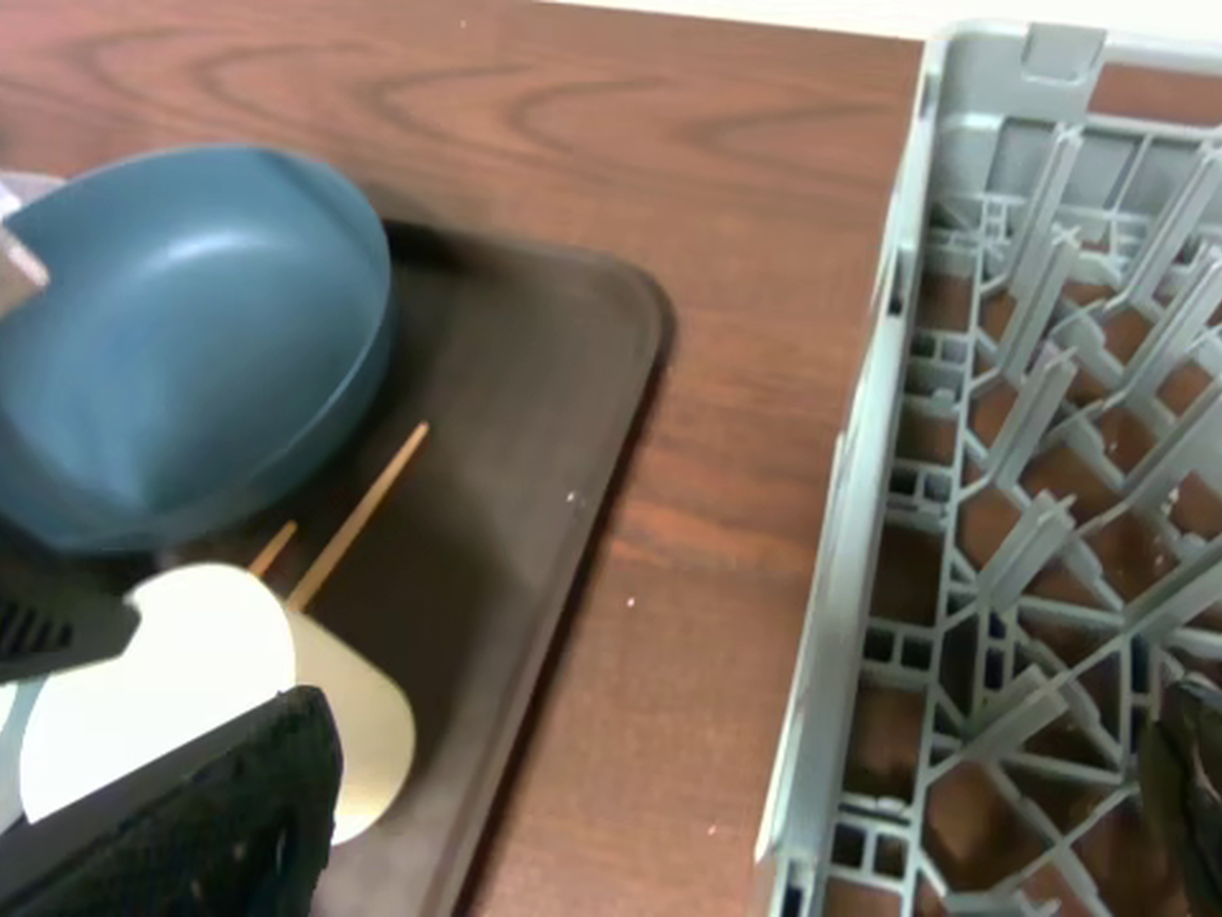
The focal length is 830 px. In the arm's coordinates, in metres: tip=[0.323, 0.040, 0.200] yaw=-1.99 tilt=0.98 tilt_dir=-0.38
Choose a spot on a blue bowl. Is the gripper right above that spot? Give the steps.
Blue bowl: pixel (138, 408)
Spot straight below the gripper: (757, 887)
Offset right in the image: about -0.279 m
Offset up in the image: about 0.188 m
Image right, in the arm's axes = (cos(yaw), sin(yaw)) = (cos(-1.99), sin(-1.99)) = (-0.407, -0.913)
Image up, in the arm's axes = (-sin(yaw), cos(yaw)) = (0.913, -0.407)
Move = offset right * image right + offset up * image up = -0.279 * (-0.407, -0.913) + 0.188 * (0.913, -0.407) = (0.285, 0.178) m
Target = tip + move = (0.323, 0.040) + (0.285, 0.178) = (0.608, 0.218) m
Distance to move = sqrt(0.285^2 + 0.178^2) = 0.336 m
Lined up (within 0.02 m)? 0.336 >= 0.02, so no
